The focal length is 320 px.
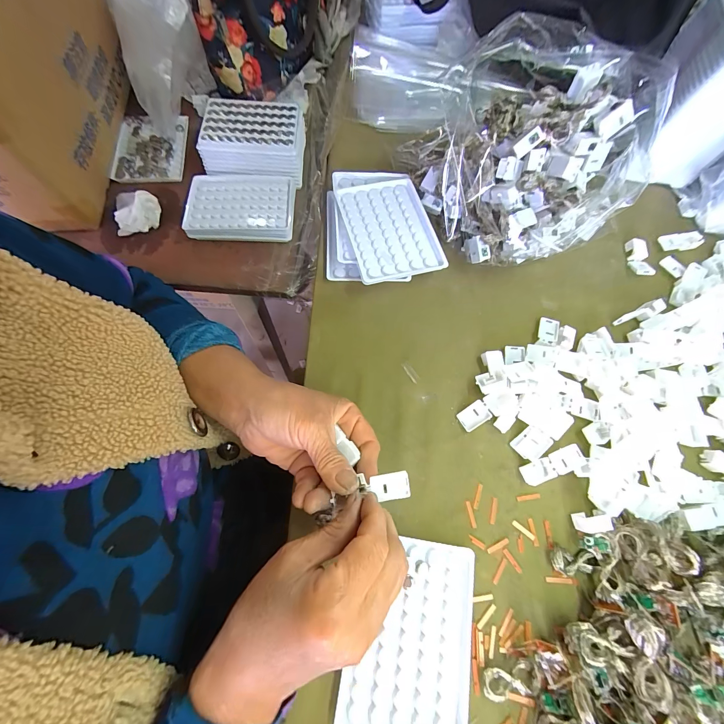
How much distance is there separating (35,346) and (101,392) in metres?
0.04

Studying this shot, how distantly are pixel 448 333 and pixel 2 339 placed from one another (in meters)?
0.33

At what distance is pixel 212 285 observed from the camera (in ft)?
1.31

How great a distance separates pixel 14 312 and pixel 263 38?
1.613 feet

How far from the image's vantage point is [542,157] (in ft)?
1.00

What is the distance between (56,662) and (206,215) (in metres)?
0.41

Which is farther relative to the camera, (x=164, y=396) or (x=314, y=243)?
(x=314, y=243)

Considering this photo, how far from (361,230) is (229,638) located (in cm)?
35.4

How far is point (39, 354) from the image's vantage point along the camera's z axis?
0.19 metres

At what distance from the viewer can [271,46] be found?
45.0cm

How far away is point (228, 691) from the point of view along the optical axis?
0.563 feet

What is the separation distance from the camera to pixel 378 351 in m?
0.34

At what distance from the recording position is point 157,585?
0.22 m

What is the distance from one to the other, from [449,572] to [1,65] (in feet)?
2.00

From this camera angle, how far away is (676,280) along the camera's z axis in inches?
15.26

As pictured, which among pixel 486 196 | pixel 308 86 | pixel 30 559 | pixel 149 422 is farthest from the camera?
pixel 308 86

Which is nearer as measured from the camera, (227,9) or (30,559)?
(30,559)

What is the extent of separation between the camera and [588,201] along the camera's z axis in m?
0.31

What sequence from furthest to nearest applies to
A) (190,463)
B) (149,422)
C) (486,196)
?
1. (486,196)
2. (190,463)
3. (149,422)

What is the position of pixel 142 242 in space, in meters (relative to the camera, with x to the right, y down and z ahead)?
(-0.278, -0.152, 0.411)

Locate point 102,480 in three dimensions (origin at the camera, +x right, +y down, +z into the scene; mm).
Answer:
(-169, 77, 211)

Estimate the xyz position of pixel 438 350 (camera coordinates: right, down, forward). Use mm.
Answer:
(80, -12, 338)

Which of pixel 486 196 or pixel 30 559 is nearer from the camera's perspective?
pixel 30 559
